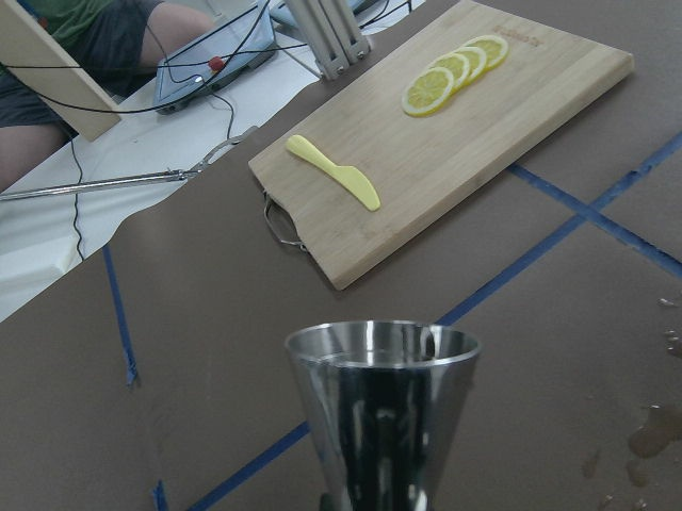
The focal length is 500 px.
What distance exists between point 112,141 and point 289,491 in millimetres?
980

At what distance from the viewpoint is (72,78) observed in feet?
3.443

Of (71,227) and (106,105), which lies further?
(106,105)

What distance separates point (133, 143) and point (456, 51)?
0.765m

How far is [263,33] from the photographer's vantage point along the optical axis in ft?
3.306

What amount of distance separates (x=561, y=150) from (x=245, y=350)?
32.3 cm

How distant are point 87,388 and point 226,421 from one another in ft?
0.619

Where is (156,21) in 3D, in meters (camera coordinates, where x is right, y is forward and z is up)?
(-0.475, 1.266, 0.607)

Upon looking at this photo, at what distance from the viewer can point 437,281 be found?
398mm

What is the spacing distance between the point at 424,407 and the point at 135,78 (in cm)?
136.4

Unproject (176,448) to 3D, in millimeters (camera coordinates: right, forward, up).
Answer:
(-138, 413, -159)

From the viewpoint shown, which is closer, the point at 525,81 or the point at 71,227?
the point at 525,81

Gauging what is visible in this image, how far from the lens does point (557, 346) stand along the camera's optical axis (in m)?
0.328

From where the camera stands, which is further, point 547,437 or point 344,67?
point 344,67

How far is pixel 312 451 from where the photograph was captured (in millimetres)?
360

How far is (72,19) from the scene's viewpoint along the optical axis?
1.305 meters

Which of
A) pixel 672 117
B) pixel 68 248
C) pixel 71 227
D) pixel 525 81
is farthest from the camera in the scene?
pixel 71 227

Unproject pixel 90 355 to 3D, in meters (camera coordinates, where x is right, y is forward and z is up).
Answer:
(-0.269, 0.530, -0.104)

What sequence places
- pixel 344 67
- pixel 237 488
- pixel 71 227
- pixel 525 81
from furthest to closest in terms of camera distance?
pixel 71 227 > pixel 344 67 > pixel 525 81 > pixel 237 488

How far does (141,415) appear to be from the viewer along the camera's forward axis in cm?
45.0

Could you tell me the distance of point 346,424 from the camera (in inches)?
6.70

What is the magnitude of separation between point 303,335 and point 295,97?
50.6 centimetres

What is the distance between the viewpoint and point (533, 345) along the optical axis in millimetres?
336
